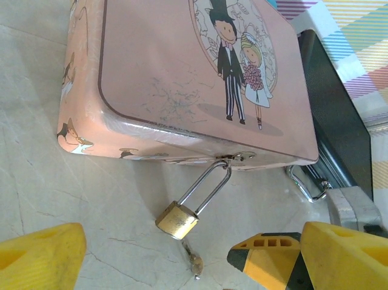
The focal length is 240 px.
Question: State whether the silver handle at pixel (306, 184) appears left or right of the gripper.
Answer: Right.

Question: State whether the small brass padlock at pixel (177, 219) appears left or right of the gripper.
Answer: Left.

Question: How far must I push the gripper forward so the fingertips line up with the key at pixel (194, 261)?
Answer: Approximately 8.6 cm.

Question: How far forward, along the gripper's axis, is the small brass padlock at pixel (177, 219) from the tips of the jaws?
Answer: Approximately 8.4 cm.

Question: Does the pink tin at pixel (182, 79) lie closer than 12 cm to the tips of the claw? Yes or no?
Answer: Yes.

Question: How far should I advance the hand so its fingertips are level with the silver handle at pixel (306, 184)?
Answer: Approximately 27.1 cm.

